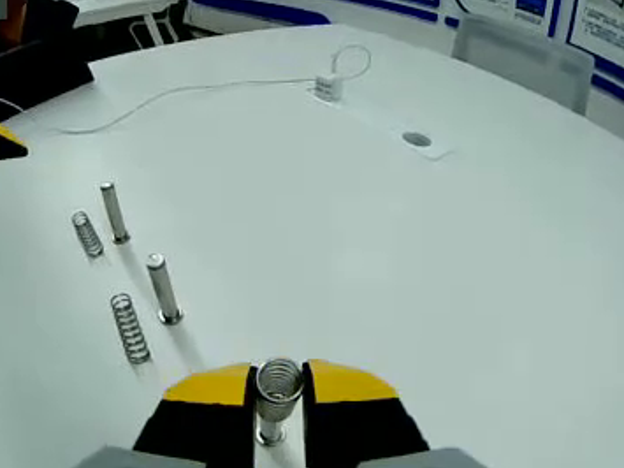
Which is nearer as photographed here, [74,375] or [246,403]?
[246,403]

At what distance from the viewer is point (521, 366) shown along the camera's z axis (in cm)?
23.0

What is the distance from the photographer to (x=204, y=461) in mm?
60

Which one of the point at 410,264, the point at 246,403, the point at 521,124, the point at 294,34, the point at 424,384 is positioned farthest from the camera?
the point at 294,34

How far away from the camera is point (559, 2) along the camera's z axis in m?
1.32

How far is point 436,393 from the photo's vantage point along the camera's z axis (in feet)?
0.71

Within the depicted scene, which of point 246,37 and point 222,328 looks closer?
point 222,328

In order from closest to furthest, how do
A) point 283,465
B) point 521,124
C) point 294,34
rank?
point 283,465 < point 521,124 < point 294,34

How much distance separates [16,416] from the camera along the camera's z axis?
157 mm

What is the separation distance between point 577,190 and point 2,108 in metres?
0.92

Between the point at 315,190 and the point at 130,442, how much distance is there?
0.917 ft

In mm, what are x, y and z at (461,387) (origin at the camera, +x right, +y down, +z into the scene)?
(100, 105, 219)

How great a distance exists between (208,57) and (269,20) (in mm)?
2889

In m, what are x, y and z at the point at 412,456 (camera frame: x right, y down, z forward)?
(0.019, 0.042, 0.059)

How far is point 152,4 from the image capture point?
5.677ft

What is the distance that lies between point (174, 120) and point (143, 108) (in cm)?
8.0

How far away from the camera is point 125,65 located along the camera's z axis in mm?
655

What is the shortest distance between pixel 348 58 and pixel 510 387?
0.74m

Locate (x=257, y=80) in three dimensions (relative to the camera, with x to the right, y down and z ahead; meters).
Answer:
(-0.095, -0.272, 0.611)

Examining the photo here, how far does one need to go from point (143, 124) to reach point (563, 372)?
548 mm

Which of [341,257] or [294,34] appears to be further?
[294,34]

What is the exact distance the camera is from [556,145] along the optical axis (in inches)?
21.22

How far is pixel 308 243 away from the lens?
1.021 ft
